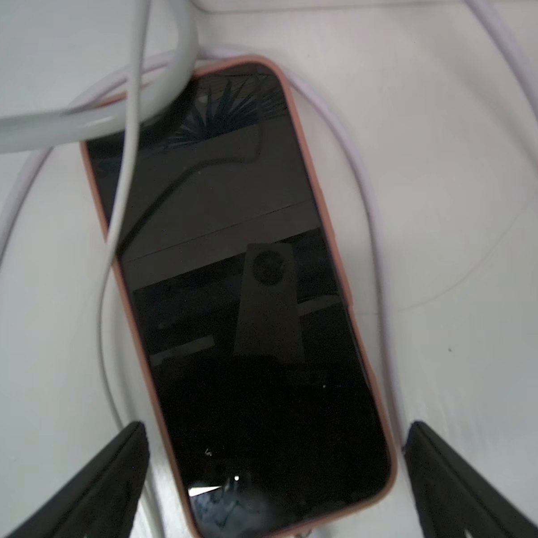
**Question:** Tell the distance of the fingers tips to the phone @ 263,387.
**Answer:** Approximately 0.015 m

